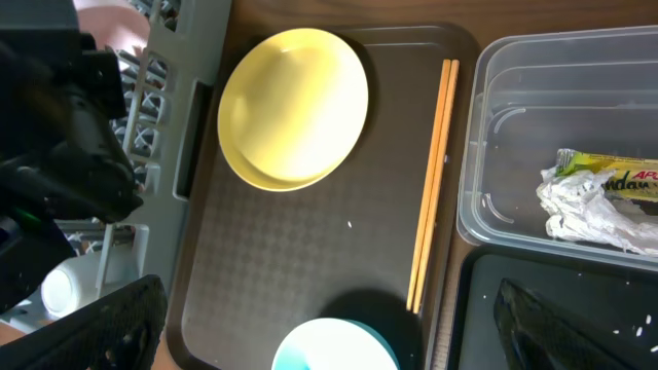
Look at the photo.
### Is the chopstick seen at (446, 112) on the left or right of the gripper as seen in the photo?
right

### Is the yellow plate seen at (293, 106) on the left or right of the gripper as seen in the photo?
left

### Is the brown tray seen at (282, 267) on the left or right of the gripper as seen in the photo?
left

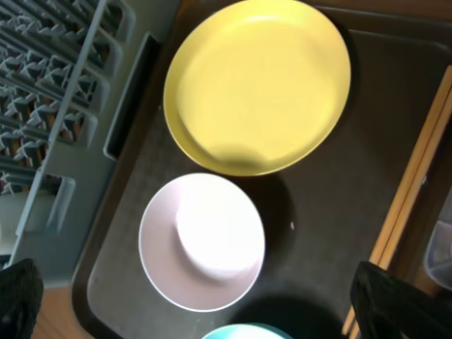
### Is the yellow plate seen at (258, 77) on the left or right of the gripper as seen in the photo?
right

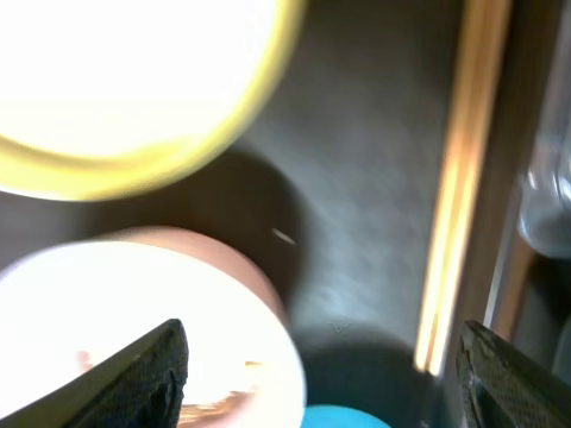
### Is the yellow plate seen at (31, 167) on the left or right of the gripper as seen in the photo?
left

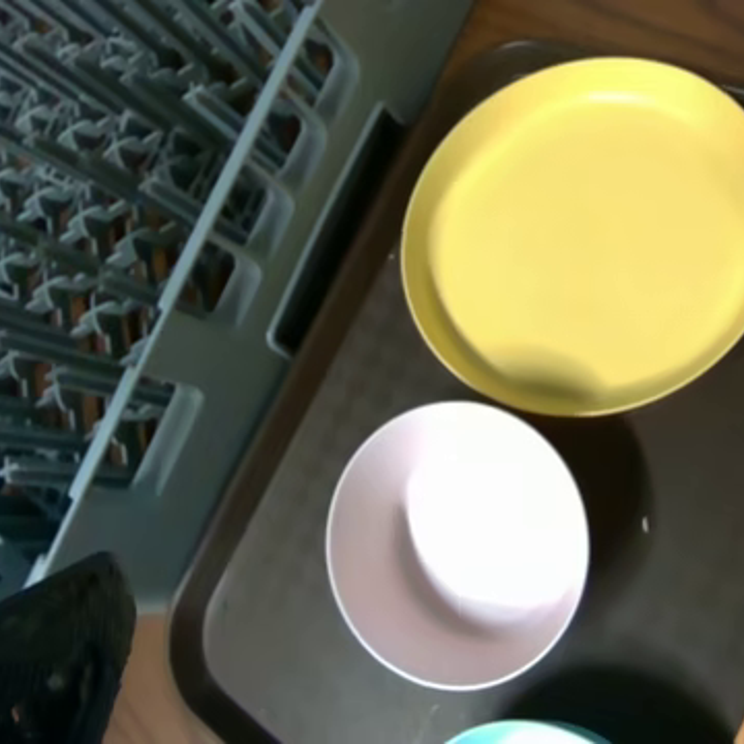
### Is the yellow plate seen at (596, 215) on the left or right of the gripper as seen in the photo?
right

